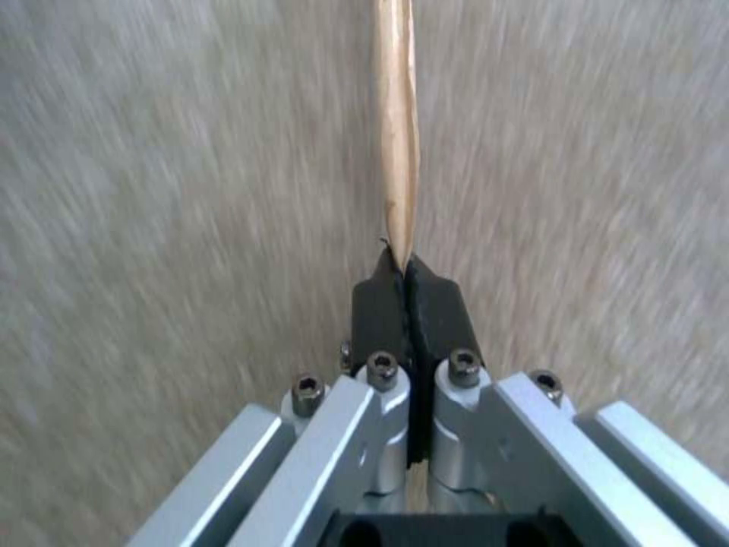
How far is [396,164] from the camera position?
0.433 ft
